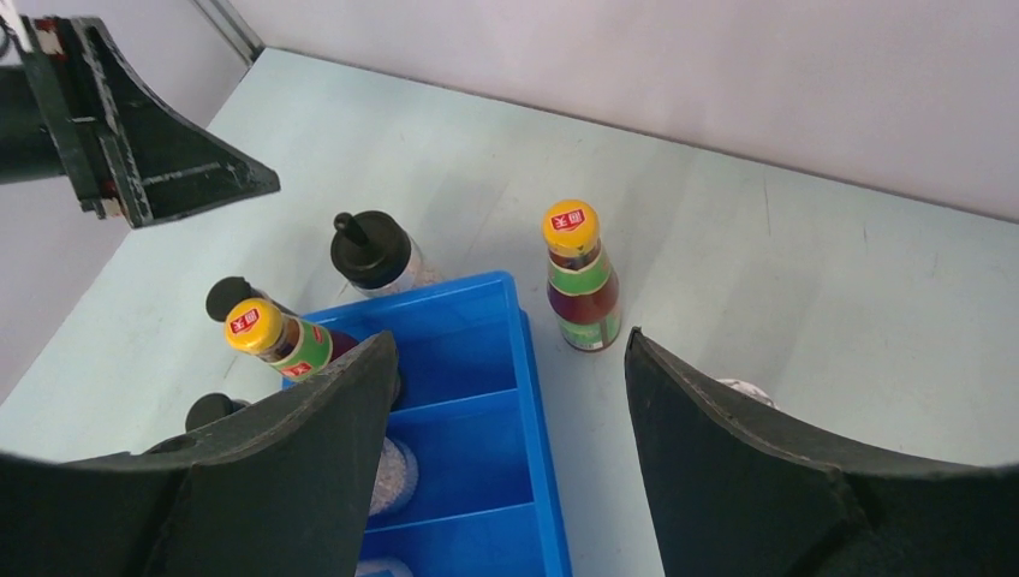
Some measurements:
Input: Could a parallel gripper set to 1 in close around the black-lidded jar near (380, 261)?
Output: no
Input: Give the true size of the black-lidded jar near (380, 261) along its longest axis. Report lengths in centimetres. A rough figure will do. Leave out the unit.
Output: 9
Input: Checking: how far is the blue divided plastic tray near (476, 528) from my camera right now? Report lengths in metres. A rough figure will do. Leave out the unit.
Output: 0.41
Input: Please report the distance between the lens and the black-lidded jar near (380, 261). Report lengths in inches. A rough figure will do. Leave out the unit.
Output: 16
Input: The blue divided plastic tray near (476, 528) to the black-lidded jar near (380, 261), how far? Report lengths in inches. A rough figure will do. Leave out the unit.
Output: 9
